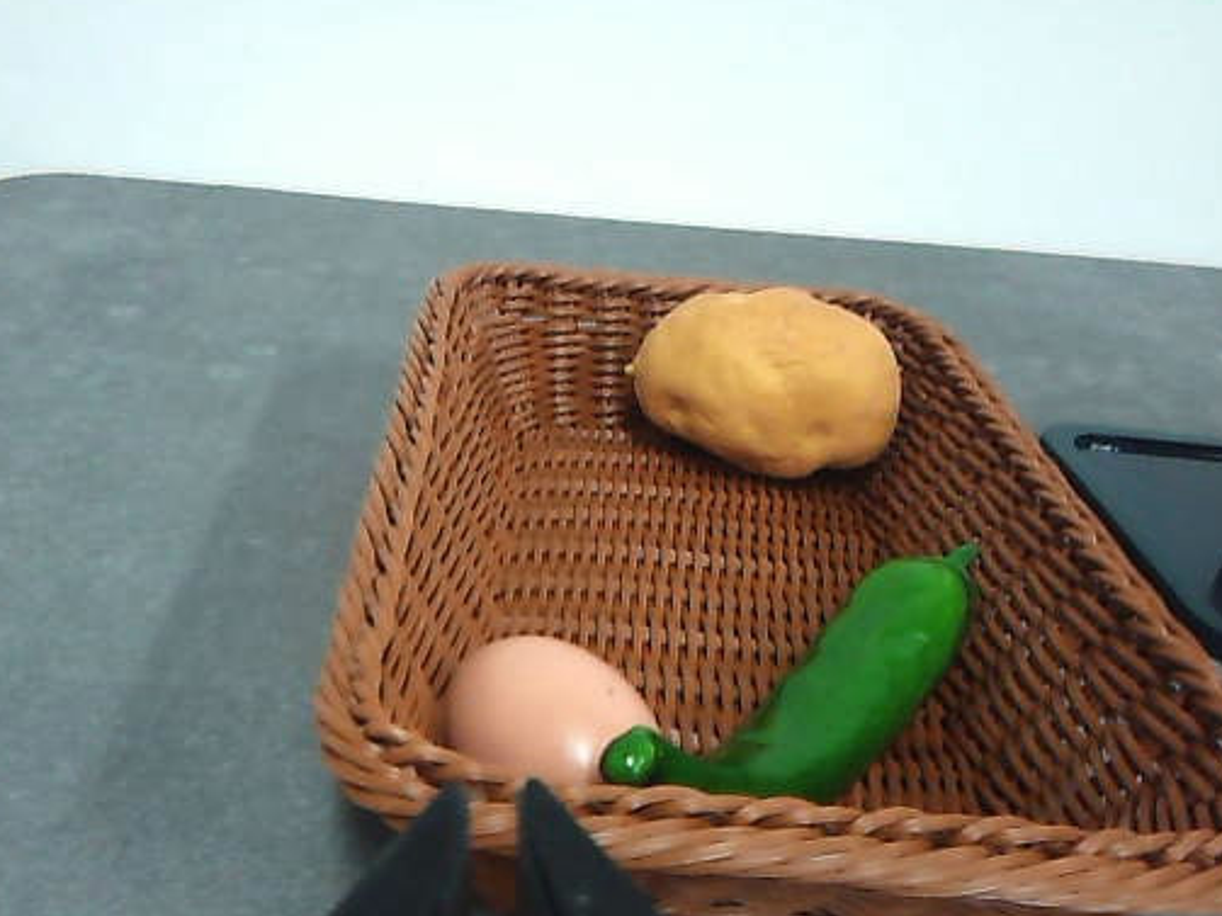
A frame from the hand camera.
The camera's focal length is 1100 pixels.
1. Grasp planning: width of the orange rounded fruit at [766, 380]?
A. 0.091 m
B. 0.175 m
A.
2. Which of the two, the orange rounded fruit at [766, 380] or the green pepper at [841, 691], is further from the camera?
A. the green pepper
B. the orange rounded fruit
B.
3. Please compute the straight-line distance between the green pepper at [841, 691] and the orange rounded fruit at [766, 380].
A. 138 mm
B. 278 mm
A.
